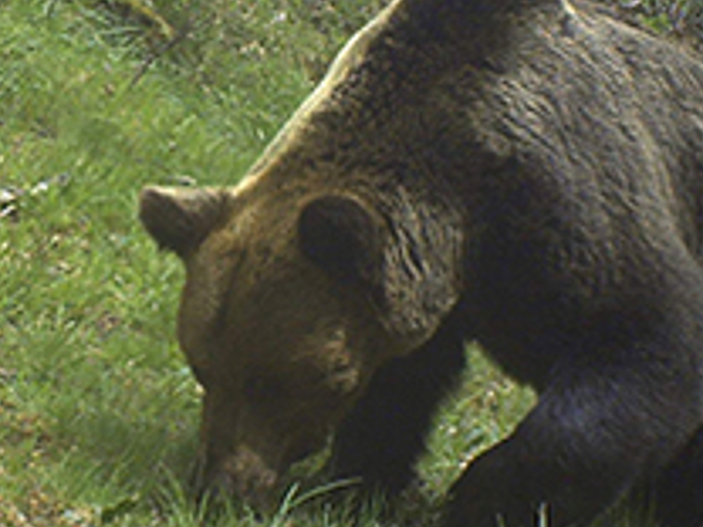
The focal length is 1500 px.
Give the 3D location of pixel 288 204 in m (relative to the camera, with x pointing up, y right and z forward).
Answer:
(0.18, -0.19, 4.53)

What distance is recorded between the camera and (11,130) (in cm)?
683

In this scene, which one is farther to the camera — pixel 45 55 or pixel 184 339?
pixel 45 55

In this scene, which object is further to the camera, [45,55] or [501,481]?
[45,55]

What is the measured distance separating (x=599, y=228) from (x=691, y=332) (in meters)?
0.44

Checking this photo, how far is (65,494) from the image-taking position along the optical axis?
4.21m

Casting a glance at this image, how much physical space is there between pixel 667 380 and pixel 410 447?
3.19ft

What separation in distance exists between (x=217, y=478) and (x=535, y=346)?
45.2 inches

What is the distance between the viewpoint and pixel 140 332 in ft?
19.4

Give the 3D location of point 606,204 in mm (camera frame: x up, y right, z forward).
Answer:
(186, 779, 4802)

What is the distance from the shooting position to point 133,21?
963 centimetres

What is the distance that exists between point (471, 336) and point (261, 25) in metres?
6.28

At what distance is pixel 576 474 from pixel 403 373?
0.86m

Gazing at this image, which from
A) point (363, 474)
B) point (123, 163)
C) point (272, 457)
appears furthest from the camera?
point (123, 163)

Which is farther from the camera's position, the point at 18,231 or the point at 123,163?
the point at 123,163

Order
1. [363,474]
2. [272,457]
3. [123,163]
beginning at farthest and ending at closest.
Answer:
[123,163] > [363,474] > [272,457]

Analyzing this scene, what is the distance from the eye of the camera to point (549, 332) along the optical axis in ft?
15.6

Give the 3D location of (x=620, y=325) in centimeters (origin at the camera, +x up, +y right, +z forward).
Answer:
(-19, 81, 475)

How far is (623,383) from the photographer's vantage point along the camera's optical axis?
468 cm

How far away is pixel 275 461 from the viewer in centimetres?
441

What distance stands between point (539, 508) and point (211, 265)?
1.21 metres

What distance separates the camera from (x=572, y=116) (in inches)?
194

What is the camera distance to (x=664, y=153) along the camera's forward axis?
5.35 meters
